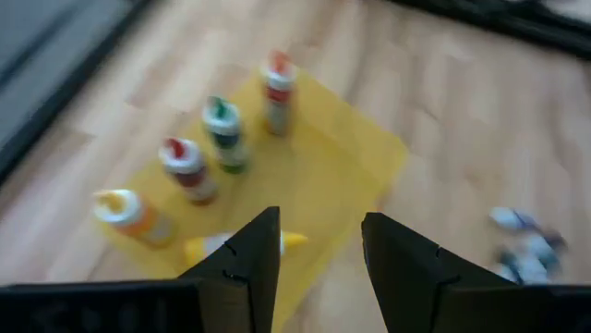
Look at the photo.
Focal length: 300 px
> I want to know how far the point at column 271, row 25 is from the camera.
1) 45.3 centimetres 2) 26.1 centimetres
1
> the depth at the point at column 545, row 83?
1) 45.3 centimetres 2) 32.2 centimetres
1
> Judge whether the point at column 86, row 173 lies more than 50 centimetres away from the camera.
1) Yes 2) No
2
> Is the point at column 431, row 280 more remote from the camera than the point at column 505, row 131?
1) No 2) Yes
1
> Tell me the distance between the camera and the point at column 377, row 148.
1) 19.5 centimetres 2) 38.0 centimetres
2
